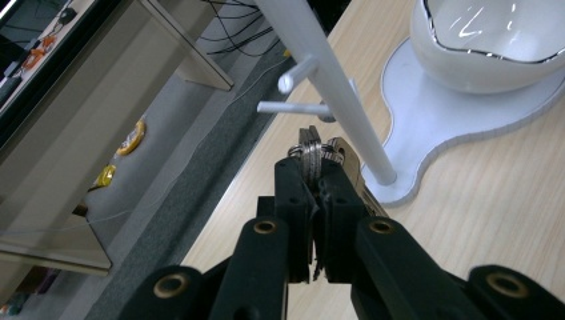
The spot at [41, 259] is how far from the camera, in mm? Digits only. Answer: 1297
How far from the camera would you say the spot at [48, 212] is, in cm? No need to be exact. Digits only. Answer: 131
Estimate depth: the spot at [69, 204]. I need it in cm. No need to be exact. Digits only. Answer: 136
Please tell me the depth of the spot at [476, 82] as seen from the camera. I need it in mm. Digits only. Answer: 241
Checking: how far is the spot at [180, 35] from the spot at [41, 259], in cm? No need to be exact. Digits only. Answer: 121
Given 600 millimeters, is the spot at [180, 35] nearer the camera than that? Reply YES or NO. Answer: NO
